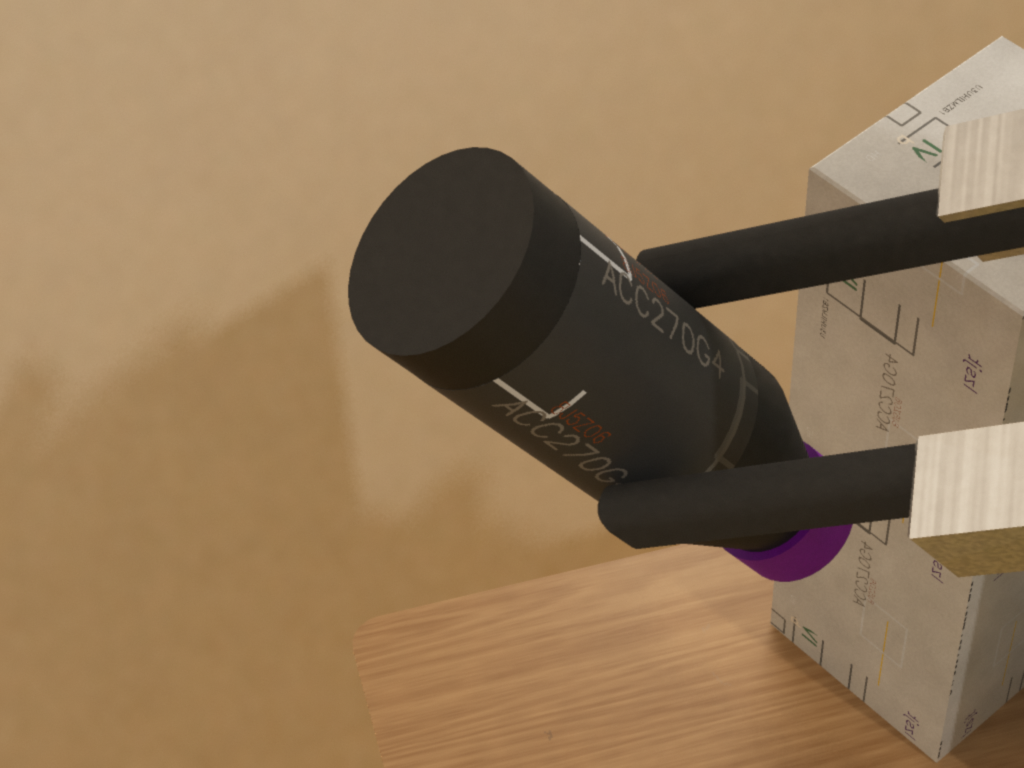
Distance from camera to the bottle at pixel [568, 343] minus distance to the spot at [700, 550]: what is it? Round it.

-33cm

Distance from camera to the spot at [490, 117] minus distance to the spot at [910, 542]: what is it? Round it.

37cm

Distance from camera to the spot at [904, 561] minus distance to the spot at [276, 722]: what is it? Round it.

-57cm

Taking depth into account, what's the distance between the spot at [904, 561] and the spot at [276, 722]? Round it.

63cm

